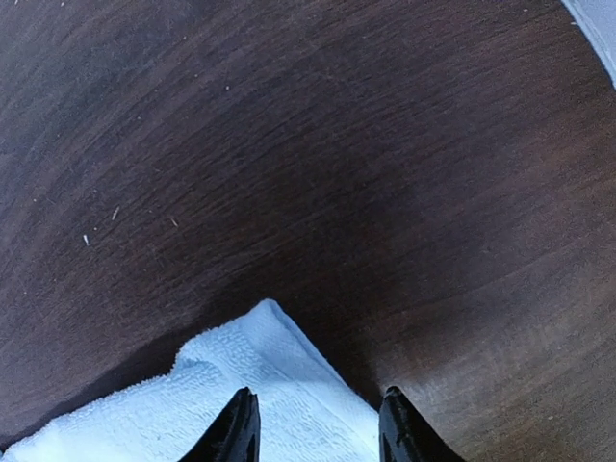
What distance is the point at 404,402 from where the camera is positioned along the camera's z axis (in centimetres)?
7.8

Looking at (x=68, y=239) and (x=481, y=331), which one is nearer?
(x=481, y=331)

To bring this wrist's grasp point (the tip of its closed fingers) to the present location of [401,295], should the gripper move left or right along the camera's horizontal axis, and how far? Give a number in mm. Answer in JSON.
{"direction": "right", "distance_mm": 30}

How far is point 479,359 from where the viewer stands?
0.108 meters

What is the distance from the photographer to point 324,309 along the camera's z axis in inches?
4.53

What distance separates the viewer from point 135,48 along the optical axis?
121 millimetres

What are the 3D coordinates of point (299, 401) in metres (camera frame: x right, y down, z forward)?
(-0.005, 0.063, 0.107)

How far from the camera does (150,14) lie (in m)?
0.119

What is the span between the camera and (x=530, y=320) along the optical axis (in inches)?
4.13

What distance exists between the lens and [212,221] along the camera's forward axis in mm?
119

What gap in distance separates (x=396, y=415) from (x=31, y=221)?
0.195 metres

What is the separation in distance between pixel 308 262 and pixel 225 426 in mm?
63

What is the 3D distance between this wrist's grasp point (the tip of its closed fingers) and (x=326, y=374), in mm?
16

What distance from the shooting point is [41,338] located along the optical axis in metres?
0.138

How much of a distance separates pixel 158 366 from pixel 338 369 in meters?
0.080

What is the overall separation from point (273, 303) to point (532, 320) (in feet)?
0.334

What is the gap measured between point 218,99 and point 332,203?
6.0 centimetres

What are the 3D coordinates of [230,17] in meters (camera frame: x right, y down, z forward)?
(-0.035, -0.089, 0.114)

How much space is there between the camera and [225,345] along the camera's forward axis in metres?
0.112

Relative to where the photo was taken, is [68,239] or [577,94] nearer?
[577,94]

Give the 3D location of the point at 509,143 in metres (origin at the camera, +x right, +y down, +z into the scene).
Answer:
(0.073, -0.032, 0.103)

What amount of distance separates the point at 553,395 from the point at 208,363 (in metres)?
0.148

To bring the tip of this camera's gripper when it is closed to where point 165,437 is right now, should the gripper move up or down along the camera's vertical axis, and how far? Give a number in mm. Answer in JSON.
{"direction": "down", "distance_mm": 38}

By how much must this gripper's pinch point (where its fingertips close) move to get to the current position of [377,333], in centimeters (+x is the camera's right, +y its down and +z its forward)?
(2.2, -1.7, 2.1)
